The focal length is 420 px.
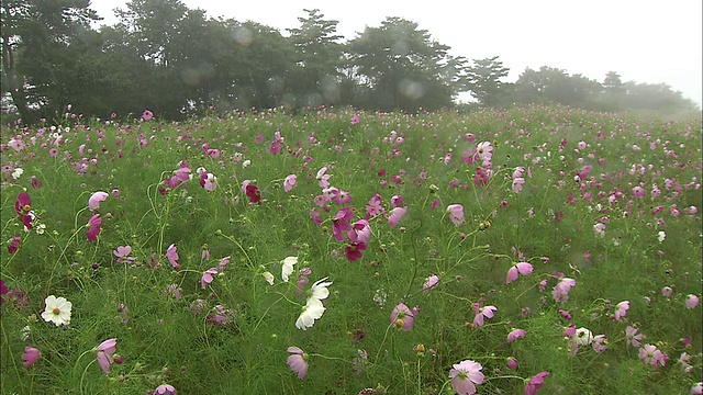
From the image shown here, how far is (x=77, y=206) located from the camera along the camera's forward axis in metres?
2.64

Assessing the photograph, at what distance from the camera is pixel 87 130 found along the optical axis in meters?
4.94

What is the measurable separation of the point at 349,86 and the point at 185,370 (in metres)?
15.4

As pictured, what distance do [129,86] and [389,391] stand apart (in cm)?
674

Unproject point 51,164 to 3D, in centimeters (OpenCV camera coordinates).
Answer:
(-246, -27, 347)

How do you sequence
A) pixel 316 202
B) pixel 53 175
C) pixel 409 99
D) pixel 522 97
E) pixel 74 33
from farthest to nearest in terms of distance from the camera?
pixel 522 97 > pixel 409 99 > pixel 74 33 > pixel 53 175 > pixel 316 202

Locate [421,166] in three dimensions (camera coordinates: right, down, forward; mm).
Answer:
(722, -324, 4395)

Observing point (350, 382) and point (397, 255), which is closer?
point (350, 382)

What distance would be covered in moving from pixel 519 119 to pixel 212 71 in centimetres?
627

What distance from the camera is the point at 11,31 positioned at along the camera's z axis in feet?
14.9

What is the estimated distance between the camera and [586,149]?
18.0 ft

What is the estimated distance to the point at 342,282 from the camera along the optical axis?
71.2 inches

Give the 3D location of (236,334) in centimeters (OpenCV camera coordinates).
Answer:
(-45, 54, 166)

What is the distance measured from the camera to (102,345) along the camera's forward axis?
44.4 inches

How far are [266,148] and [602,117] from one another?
27.0ft

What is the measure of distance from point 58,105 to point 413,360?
6.50 meters

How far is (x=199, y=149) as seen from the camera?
4.15 m

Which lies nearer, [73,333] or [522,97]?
[73,333]

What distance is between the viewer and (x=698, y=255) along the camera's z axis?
9.77 feet

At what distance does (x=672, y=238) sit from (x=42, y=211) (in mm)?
4183

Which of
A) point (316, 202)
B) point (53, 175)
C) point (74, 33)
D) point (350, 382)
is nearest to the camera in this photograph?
point (350, 382)

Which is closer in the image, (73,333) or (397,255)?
(73,333)

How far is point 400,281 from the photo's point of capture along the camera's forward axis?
1.82 m
